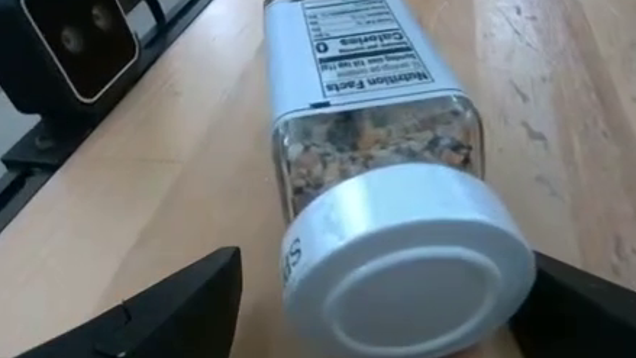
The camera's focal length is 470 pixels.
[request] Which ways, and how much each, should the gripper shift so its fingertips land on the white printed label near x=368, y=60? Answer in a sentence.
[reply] You'd move 1 mm left, 45 mm up and 10 mm forward.
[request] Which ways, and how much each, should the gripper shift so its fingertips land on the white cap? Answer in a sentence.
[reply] You'd move 3 mm right, 21 mm up and 33 mm back.
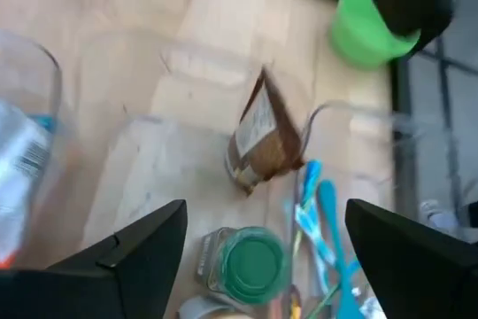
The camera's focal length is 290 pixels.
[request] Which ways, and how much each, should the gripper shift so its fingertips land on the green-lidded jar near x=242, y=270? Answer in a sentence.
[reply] You'd move 8 mm left, 55 mm down and 29 mm forward.
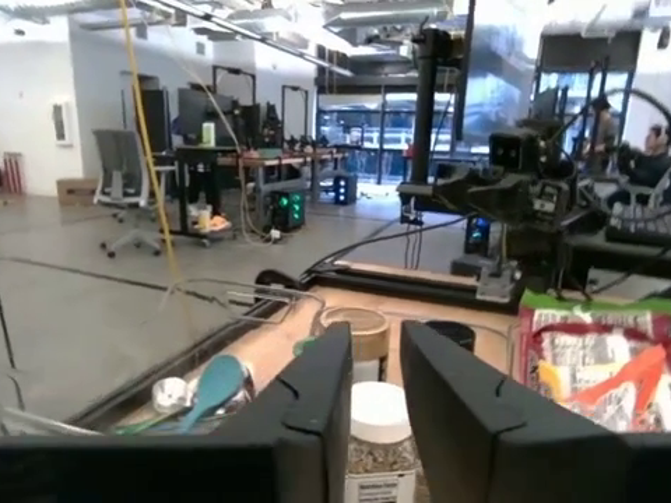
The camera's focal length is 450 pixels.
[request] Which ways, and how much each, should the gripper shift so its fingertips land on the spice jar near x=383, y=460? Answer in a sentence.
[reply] You'd move 19 mm right, 134 mm down and 98 mm forward.
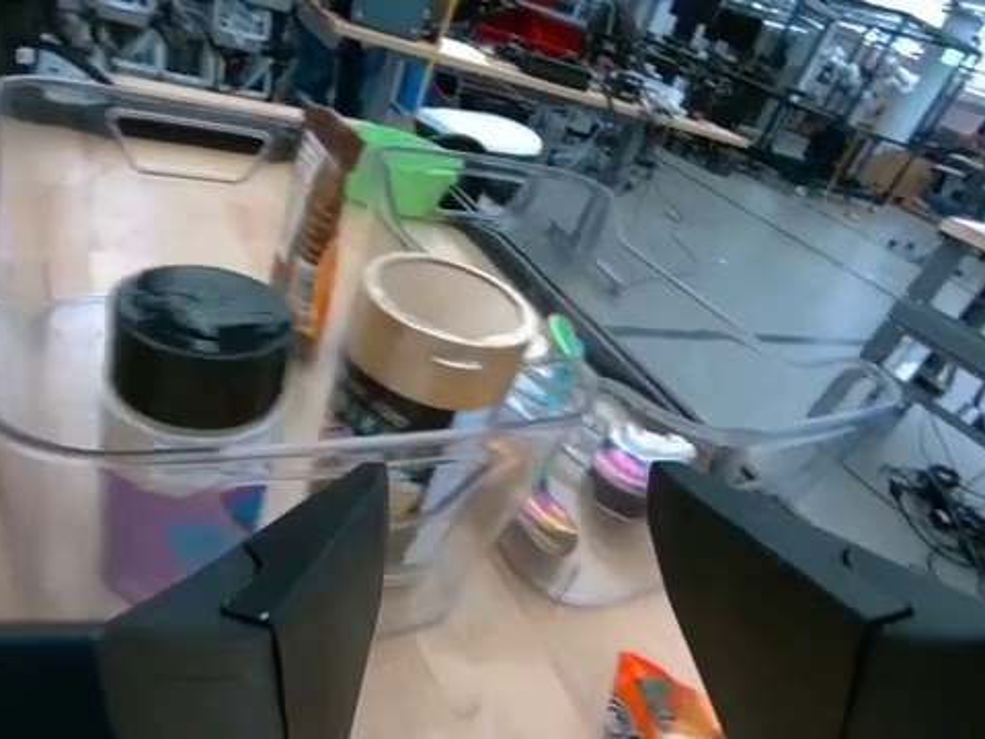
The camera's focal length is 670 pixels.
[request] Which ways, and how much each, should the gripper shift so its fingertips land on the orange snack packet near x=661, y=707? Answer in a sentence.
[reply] You'd move 63 mm right, 137 mm down and 82 mm forward.
